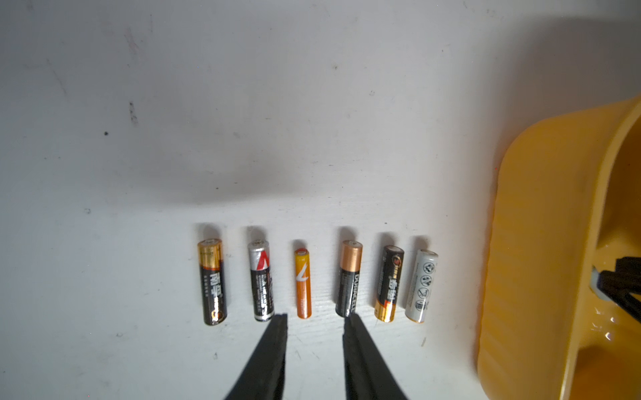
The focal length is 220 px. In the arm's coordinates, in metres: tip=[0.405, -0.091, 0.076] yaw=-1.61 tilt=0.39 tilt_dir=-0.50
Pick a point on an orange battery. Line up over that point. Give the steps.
Orange battery: at (302, 283)
Spot straight below the gripper: (303, 268)
Offset right in the image ≈ -0.001 m
Offset up in the image ≈ -0.011 m
Image right, in the arm's axes = (cos(yaw), sin(yaw)) = (cos(-1.61), sin(-1.61)) = (-0.039, -0.999)
Image up, in the arm's axes = (-sin(yaw), cos(yaw)) = (0.999, -0.039)
Move = offset right · image right + offset up · image up = -0.001 · (-0.039, -0.999) + (-0.011) · (0.999, -0.039) = (-0.011, 0.001) m
Goal = tip + move = (0.405, -0.091) + (-0.011, 0.001) = (0.394, -0.090) m
Length of the move = √((-0.011)² + 0.001²) = 0.011 m
Lined up before the move (within 0.02 m)? 0.011 < 0.02, so yes
